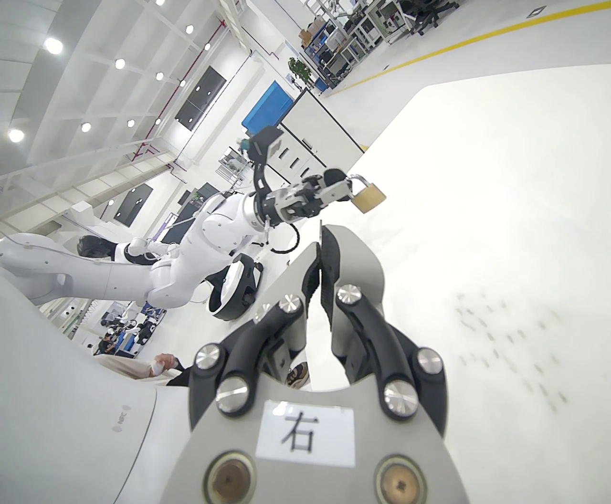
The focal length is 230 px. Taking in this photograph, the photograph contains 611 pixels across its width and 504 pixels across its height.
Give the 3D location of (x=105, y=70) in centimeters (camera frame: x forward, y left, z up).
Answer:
(317.4, 320.2, 265.4)

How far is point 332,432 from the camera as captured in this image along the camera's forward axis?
0.169 ft

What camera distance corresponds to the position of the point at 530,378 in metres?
0.167

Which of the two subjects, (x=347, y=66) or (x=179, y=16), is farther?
(x=347, y=66)

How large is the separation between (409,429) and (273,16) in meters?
6.330

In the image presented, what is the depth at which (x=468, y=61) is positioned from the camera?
1884mm

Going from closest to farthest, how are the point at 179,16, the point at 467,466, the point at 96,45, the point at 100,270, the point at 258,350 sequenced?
the point at 258,350 → the point at 467,466 → the point at 100,270 → the point at 96,45 → the point at 179,16

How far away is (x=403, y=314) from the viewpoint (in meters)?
0.287

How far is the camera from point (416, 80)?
253.7 centimetres

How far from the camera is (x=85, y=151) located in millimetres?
3952

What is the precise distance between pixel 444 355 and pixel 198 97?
6.827 meters

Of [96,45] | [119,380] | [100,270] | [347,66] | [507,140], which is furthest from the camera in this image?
[347,66]

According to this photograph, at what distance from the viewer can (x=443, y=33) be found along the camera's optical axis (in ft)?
8.811

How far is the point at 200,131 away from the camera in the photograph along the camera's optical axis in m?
5.417

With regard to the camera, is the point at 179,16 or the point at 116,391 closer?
the point at 116,391

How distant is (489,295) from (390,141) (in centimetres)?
45.5

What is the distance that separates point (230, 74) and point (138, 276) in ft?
21.347

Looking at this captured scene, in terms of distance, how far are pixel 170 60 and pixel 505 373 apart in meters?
6.557

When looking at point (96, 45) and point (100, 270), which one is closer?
point (100, 270)

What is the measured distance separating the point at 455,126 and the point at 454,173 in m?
0.126

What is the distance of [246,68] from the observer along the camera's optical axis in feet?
17.360

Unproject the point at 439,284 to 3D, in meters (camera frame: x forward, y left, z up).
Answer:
(0.272, -0.155, -0.051)

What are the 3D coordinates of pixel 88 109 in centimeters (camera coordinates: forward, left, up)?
(339.1, 366.6, 216.7)
